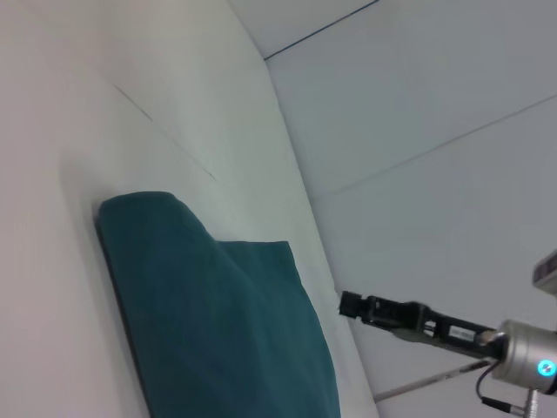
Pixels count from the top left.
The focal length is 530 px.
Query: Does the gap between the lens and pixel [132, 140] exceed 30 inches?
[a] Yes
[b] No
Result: [b]
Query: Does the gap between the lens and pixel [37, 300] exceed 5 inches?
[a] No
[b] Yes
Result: [b]
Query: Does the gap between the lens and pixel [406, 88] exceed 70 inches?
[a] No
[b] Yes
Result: [a]
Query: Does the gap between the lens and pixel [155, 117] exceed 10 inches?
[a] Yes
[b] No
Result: [a]
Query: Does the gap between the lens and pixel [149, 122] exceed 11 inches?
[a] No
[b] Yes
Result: [b]
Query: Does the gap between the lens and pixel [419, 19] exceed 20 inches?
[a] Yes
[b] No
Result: [a]
